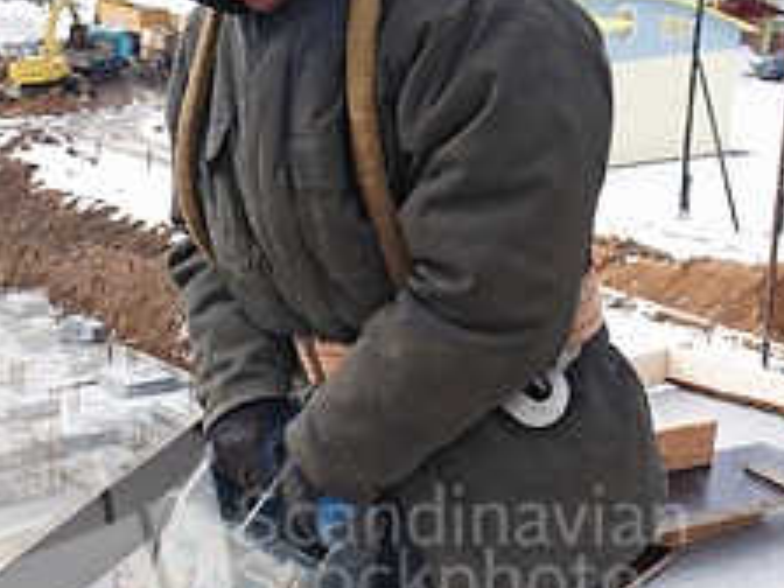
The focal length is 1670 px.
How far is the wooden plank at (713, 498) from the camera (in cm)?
462.5
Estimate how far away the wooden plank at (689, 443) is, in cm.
480.9
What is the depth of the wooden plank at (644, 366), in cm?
595.3
